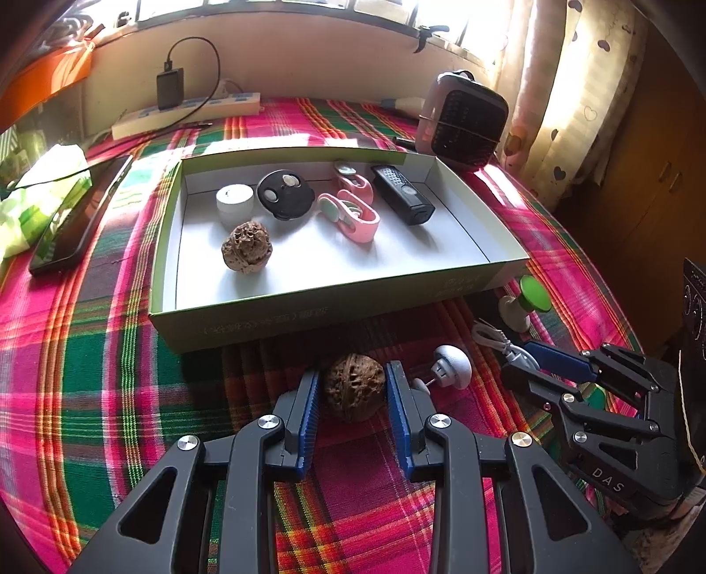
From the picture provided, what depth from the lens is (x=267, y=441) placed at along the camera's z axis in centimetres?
7.1

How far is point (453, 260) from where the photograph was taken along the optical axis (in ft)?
0.67

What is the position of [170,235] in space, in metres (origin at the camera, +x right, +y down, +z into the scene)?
(-0.109, -0.038, 0.132)

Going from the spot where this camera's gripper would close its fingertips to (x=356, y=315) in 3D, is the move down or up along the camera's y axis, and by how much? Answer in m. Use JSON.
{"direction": "up", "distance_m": 0.027}

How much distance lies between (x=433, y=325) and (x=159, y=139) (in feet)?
1.31

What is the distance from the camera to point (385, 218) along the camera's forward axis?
0.705 ft

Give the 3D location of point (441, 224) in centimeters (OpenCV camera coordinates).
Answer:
(8.0, -6.8, 23.0)

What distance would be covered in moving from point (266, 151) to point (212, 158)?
4.3 cm

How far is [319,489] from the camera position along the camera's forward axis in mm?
97

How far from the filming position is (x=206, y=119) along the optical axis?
0.981ft

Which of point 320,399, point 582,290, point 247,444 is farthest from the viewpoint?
point 582,290

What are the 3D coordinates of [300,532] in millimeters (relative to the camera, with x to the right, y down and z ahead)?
(-22, 99, 83)

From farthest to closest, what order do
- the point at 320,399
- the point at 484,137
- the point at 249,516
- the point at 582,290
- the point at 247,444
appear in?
the point at 484,137 > the point at 582,290 > the point at 320,399 > the point at 247,444 > the point at 249,516

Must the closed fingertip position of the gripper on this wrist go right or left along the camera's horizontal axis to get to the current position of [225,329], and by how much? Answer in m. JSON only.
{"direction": "left", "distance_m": 0.057}

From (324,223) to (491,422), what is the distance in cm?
17.5

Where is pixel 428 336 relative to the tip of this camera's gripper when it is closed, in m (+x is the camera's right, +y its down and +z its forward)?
(0.046, -0.013, 0.029)

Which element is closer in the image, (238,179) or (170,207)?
(170,207)

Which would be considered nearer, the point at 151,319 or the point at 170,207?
the point at 151,319

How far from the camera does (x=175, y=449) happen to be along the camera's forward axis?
0.194ft

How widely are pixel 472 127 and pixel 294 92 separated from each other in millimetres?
362

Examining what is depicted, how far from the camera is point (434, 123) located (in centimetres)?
27.7

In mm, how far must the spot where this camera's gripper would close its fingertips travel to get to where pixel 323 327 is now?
30

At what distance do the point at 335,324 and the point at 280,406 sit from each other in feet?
0.22

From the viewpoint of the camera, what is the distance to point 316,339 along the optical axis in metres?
0.14

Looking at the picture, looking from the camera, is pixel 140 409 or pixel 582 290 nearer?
pixel 140 409

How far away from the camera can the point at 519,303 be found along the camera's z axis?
0.576 ft

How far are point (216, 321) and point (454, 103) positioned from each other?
342mm
